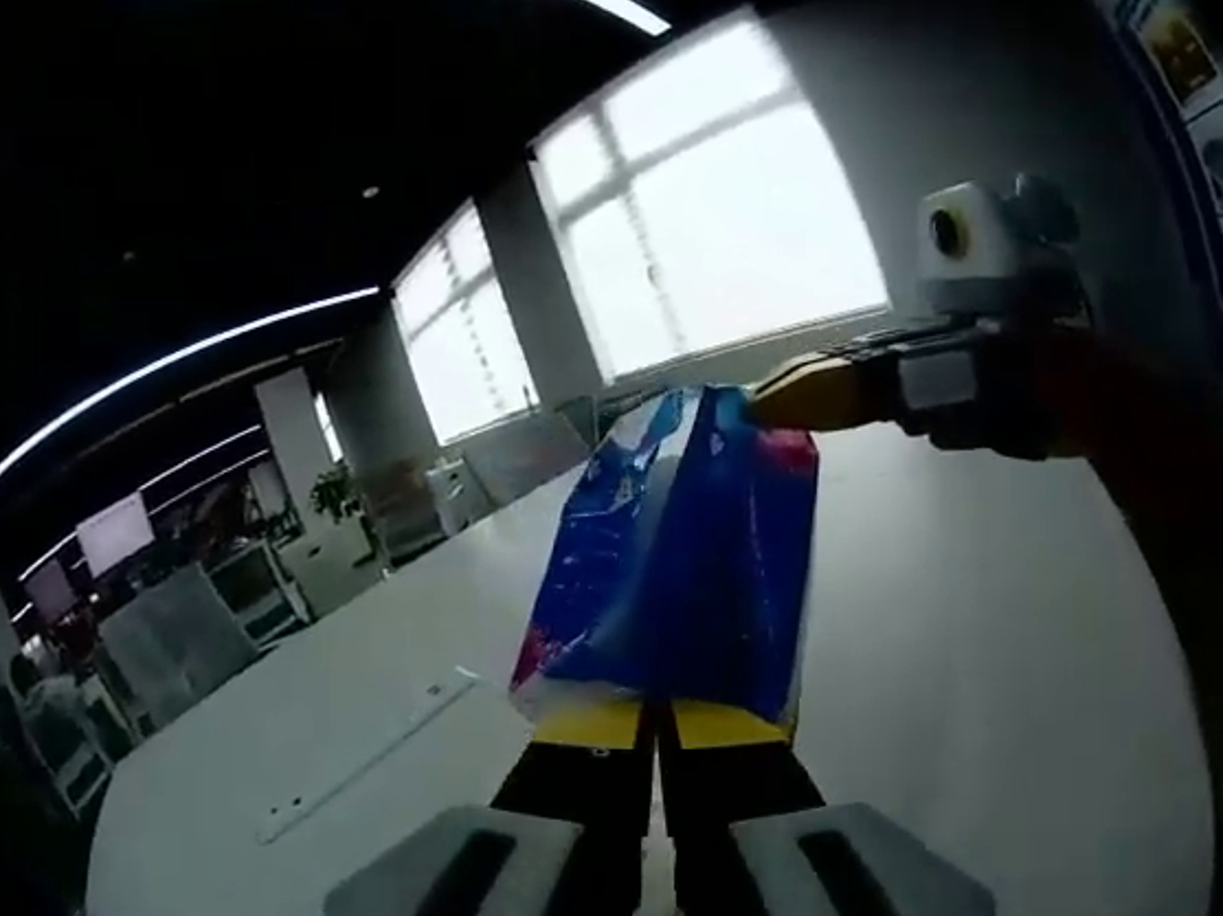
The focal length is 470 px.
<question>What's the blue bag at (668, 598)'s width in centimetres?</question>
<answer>8.0 cm</answer>
